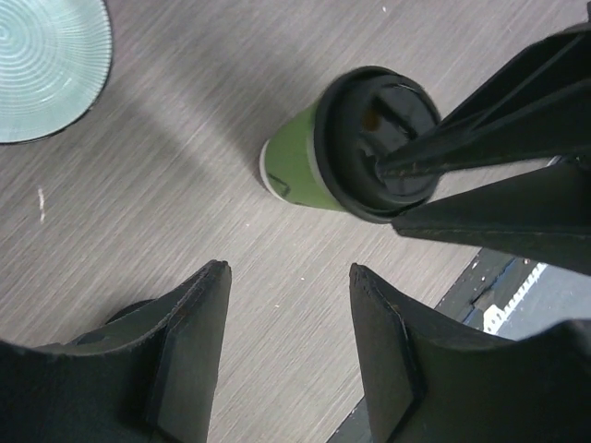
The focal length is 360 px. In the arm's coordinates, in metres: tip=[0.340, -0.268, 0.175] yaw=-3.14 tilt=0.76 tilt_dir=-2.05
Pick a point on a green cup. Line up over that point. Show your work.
Green cup: at (319, 161)
Spot straight below the gripper: (210, 205)
Gap right in the image ≈ 0.031 m
Gap up in the image ≈ 0.041 m
Image right, in the arm's axes = (cos(yaw), sin(yaw)) = (cos(-3.14), sin(-3.14)) = (-1.000, -0.002)
Image up, in the arm's axes = (-sin(yaw), cos(yaw)) = (0.002, -1.000)
Move = gap right · image right + gap up · image up = 0.031 · (-1.000, -0.002) + 0.041 · (0.002, -1.000) = (-0.031, -0.041) m
Target = tip + move = (0.340, -0.268) + (-0.031, -0.041) = (0.309, -0.309) m
Distance to move = √((-0.031)² + (-0.041)²) = 0.051 m
Lined up already (within 0.02 m)? 0.051 ≥ 0.02, so no
